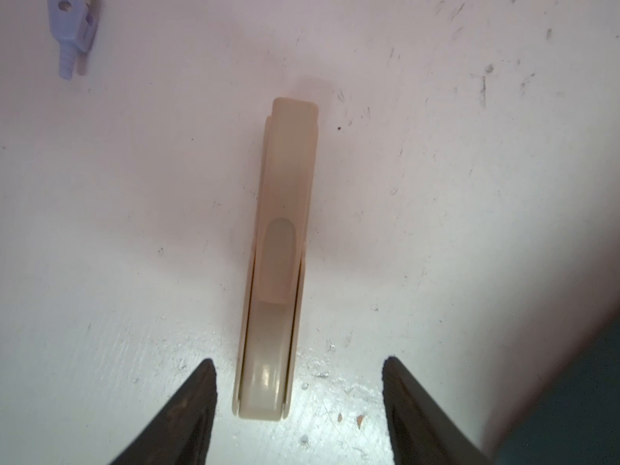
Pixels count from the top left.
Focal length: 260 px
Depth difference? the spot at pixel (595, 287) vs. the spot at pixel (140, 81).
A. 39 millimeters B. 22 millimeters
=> A
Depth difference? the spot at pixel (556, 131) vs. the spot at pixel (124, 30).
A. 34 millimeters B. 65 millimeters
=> A
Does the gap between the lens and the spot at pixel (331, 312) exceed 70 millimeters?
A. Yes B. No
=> A
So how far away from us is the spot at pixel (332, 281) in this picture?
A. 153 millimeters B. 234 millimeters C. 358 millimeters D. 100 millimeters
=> A
